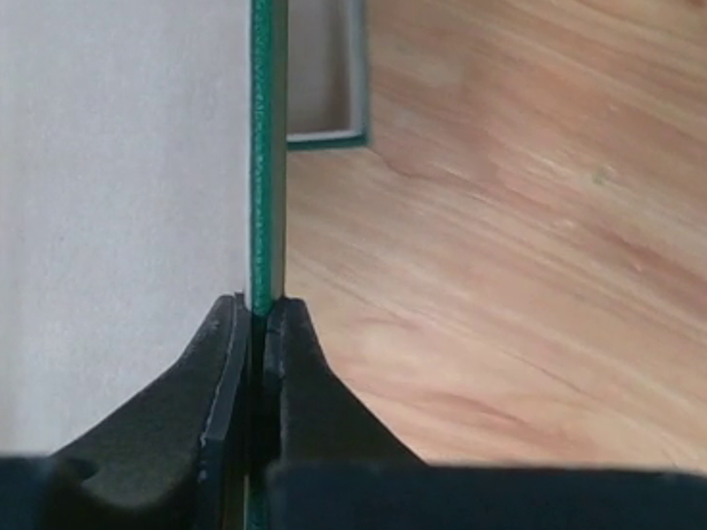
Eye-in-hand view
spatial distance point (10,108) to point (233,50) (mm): 44
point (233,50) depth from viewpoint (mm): 150
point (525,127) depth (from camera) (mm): 365
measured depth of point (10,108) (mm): 150
